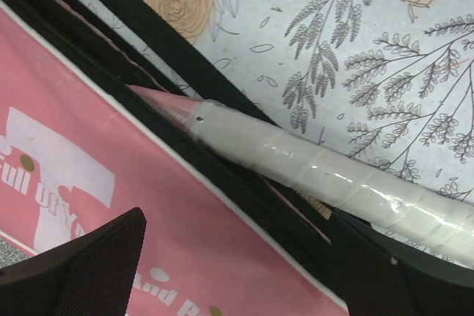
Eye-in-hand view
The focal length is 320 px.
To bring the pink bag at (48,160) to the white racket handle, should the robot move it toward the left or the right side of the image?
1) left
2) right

2

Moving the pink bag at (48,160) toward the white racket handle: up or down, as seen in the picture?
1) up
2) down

2

